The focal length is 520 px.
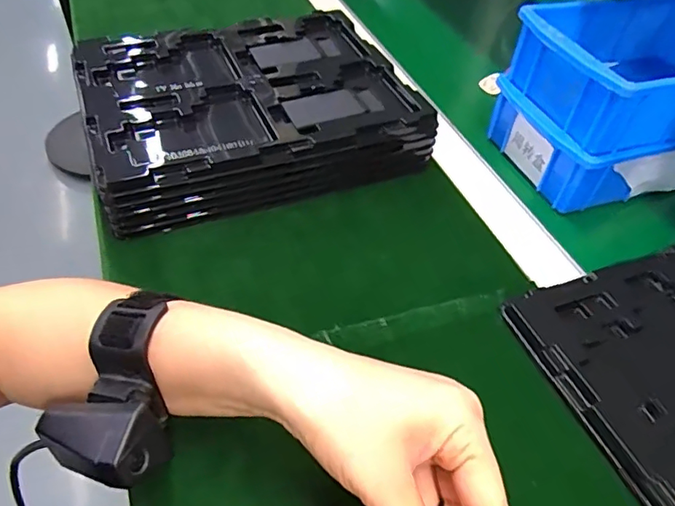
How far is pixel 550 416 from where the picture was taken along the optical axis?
1.065 feet

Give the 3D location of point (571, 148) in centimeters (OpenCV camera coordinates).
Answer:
(18.6, -8.4, 42.4)

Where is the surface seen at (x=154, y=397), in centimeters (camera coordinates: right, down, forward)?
(-9.1, 7.2, 25.8)

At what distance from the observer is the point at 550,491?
30.6 cm

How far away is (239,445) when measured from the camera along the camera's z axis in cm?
29.8

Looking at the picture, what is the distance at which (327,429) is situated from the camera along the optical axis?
21.0cm

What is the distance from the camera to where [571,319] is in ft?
1.193

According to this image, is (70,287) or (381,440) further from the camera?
(70,287)

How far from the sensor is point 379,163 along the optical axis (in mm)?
447

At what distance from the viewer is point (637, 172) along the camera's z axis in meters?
0.444

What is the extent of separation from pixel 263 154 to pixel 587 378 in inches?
10.58

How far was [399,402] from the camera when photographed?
0.717 ft

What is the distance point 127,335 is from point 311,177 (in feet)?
0.710

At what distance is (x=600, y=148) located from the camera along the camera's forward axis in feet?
1.338

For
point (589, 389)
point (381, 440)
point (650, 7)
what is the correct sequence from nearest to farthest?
point (381, 440) → point (589, 389) → point (650, 7)

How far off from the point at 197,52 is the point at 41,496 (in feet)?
1.411

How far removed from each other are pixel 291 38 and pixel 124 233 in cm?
25.4

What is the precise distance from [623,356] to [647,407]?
34 mm

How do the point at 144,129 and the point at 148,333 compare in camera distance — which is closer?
the point at 148,333

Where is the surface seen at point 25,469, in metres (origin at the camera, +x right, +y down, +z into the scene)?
(-0.273, 0.189, 0.451)

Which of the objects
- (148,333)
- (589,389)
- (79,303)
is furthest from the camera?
(589,389)

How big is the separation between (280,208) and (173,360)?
0.205 metres

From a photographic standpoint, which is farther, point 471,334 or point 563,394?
point 471,334
